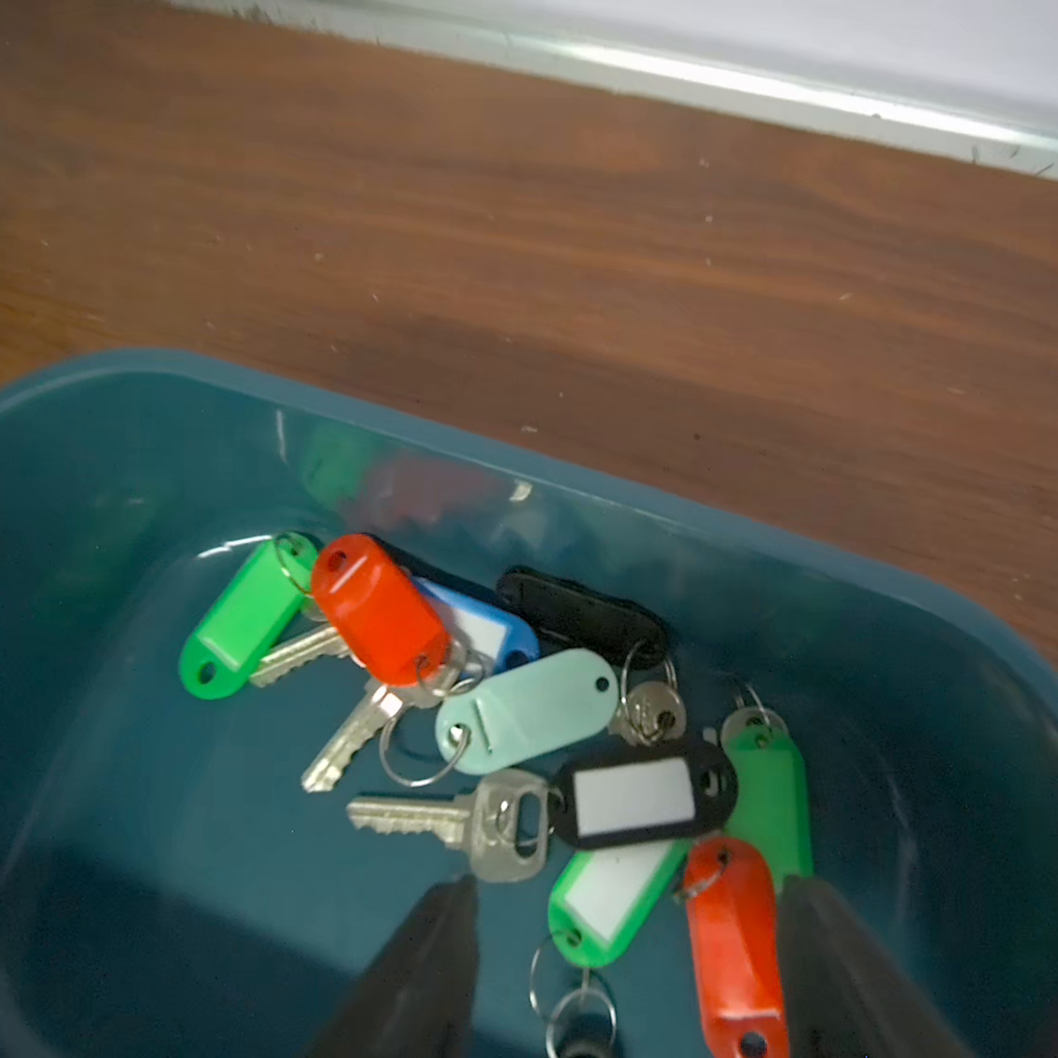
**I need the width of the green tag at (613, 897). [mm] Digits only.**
23

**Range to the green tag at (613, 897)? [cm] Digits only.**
16.1

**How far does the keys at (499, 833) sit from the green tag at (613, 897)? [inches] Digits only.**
1.3

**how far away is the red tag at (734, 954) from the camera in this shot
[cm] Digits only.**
15.3

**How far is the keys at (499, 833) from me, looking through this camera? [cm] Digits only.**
16.9

